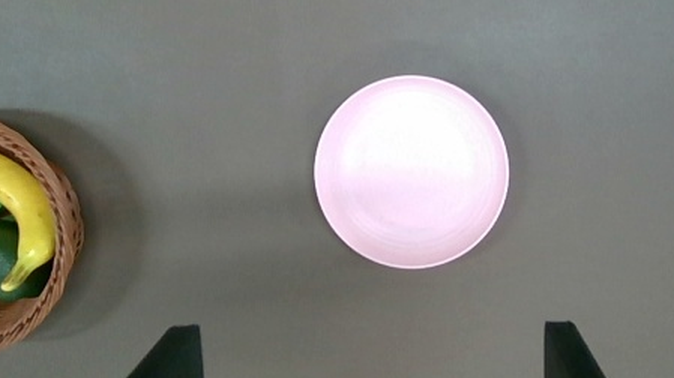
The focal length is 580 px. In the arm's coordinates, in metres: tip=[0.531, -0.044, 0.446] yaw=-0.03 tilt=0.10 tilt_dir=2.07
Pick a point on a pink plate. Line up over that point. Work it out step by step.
Pink plate: pixel (410, 158)
Going straight down, the gripper lands at: (419, 166)
Error right in the picture ~ -0.009 m
Error up in the picture ~ 0.009 m
Picture right, in the arm's axes = (cos(yaw), sin(yaw)) = (cos(-0.03), sin(-0.03)) = (1.000, -0.030)
Picture up, in the arm's axes = (-sin(yaw), cos(yaw)) = (0.030, 1.000)
Move = error right * picture right + error up * picture up = -0.009 * (1.000, -0.030) + 0.009 * (0.030, 1.000) = (-0.009, 0.009) m
New position = tip + move = (0.531, -0.044) + (-0.009, 0.009) = (0.522, -0.035) m
Distance to move = sqrt((-0.009)**2 + 0.009**2) = 0.013 m
Lined up already (within 0.02 m)? 0.013 < 0.02, so yes
